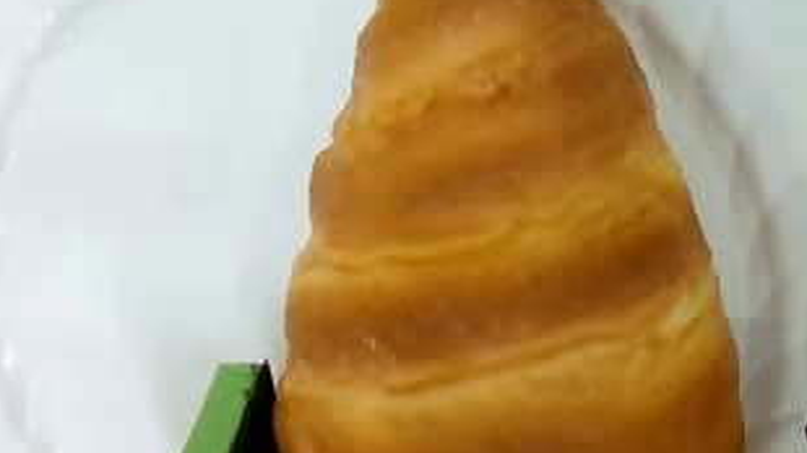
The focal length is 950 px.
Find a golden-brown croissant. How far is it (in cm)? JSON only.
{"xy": [514, 331], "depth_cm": 11.5}
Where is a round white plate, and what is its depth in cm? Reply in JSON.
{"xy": [113, 6], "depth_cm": 14.8}
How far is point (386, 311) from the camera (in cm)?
11.9
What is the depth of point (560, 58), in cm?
12.2
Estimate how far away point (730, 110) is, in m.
0.142
